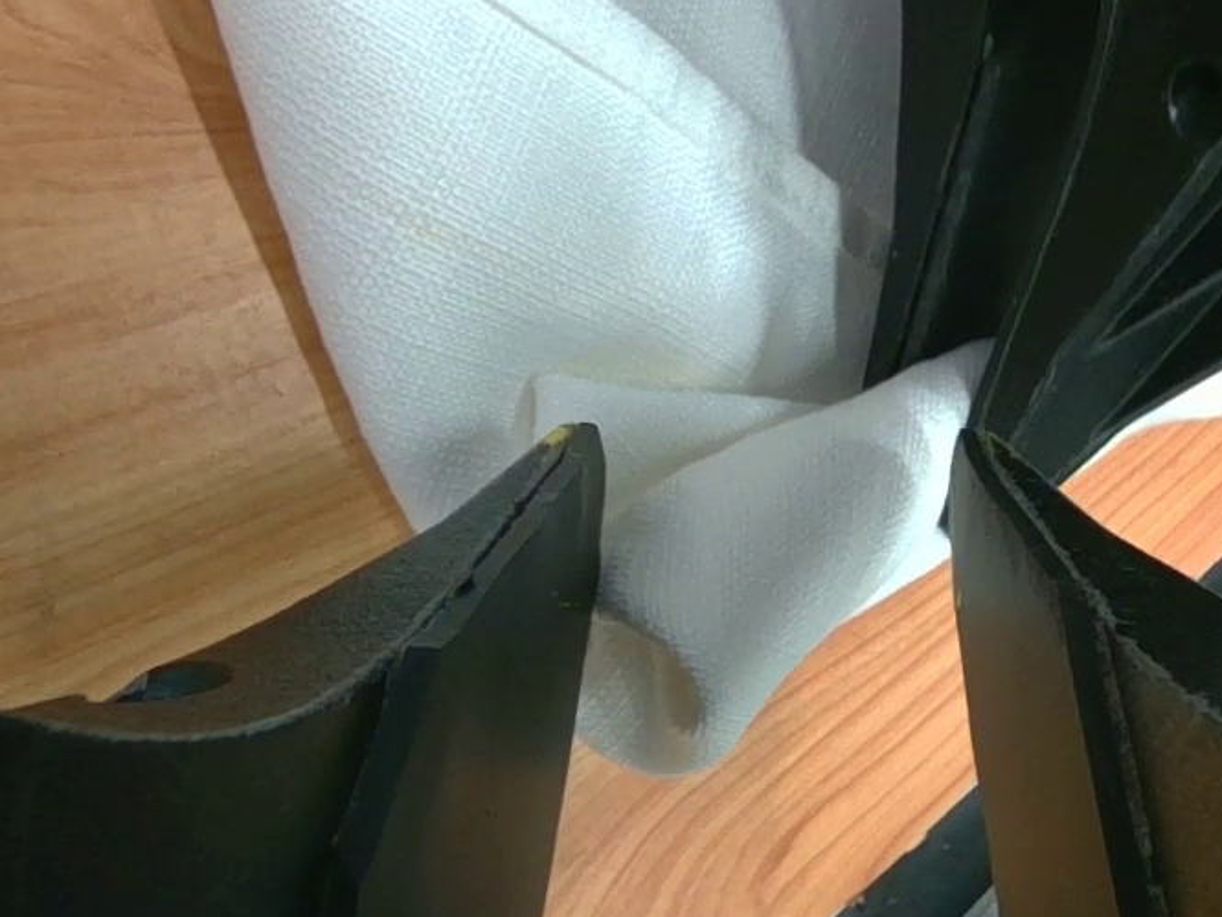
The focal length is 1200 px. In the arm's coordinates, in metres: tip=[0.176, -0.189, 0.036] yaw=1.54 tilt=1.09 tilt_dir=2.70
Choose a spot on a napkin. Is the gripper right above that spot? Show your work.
Napkin: pixel (528, 56)
Spot straight below the gripper: (739, 464)
Error right in the image ~ -0.026 m
Error up in the image ~ 0.052 m
Image right, in the arm's axes = (cos(yaw), sin(yaw)) = (cos(1.54), sin(1.54)) = (0.031, 1.000)
Image up, in the arm's axes = (-sin(yaw), cos(yaw)) = (-1.000, 0.031)
Move = error right * image right + error up * image up = -0.026 * (0.031, 1.000) + 0.052 * (-1.000, 0.031) = (-0.053, -0.024) m
Goal = tip + move = (0.176, -0.189) + (-0.053, -0.024) = (0.123, -0.213) m
Distance to move = sqrt((-0.053)**2 + (-0.024)**2) = 0.058 m
Lined up (within 0.02 m)? 0.058 >= 0.02, so no
